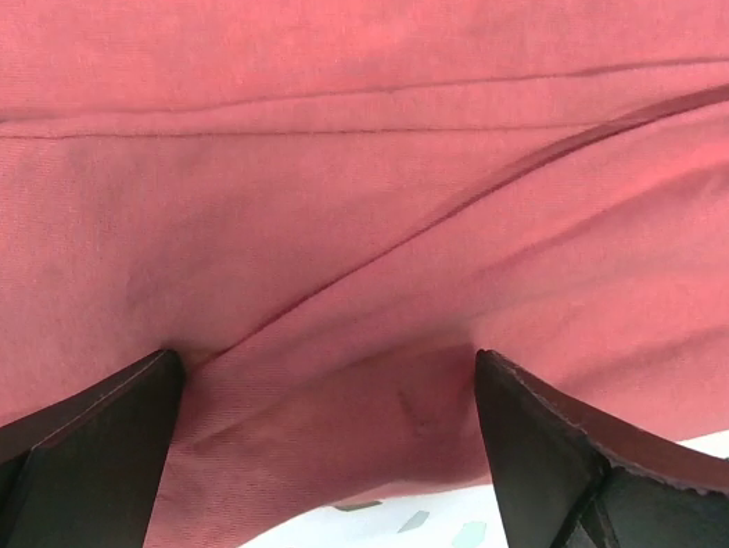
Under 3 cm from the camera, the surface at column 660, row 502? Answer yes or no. no
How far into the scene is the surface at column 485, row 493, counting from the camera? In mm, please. 179 mm or so.
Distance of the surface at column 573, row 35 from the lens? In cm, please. The camera is 13.7 cm from the surface at column 573, row 35.
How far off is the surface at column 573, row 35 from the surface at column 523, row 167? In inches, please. It's about 1.4 in.
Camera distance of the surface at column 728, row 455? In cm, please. Somewhere near 18.8 cm.
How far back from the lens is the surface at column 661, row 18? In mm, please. Around 139 mm.
